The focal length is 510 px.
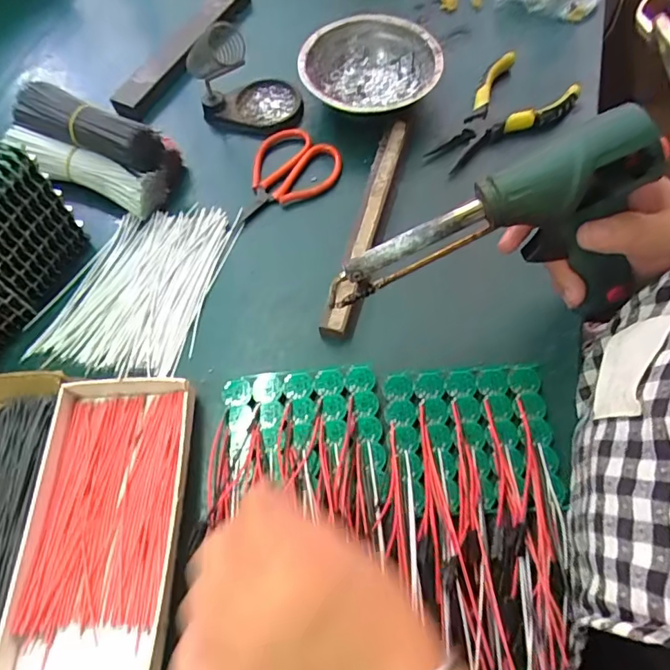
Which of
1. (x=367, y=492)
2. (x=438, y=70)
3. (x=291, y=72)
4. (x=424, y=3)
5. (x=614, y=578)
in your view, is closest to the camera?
(x=614, y=578)

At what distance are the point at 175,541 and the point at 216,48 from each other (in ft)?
1.229

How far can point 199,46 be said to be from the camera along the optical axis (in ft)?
1.362

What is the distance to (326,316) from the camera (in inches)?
14.78

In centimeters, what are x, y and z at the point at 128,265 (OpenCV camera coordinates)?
(-17.0, -5.7, 42.3)

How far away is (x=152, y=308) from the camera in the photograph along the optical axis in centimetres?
40.3

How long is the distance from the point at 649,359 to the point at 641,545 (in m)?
0.088

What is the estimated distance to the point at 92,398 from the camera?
37.5 cm

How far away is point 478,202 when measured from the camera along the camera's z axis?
0.277 metres

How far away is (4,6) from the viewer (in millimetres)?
589

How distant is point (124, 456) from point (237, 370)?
9.6 cm

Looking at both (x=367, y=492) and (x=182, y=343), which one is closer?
(x=367, y=492)

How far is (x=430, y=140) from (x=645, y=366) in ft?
0.965

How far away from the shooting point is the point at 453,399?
0.354 metres

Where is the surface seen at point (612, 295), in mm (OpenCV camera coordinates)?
(188, -27, 345)

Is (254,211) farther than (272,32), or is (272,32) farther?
(272,32)

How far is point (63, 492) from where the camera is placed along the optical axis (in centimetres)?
34.3

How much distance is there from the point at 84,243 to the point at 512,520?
0.396 metres

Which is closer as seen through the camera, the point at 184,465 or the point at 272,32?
the point at 184,465

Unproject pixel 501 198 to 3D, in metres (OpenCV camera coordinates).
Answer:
(0.087, -0.071, 0.267)

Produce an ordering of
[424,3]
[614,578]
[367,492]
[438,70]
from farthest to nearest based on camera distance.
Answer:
[424,3] → [438,70] → [367,492] → [614,578]

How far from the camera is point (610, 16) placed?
494 mm

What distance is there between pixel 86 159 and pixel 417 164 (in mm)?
285
